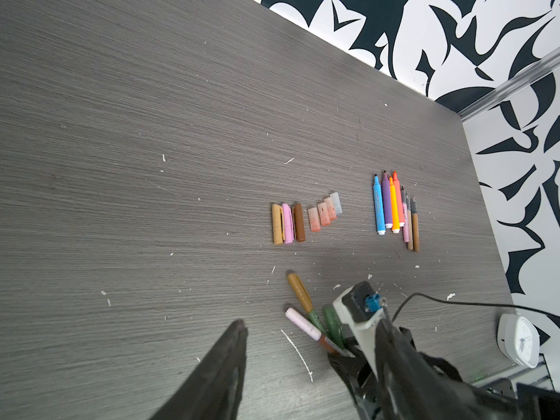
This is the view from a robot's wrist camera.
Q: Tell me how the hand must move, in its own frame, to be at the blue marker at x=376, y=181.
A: Right by 5.8 in, down by 4.0 in and forward by 15.6 in
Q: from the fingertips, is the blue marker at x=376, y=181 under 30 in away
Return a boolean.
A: True
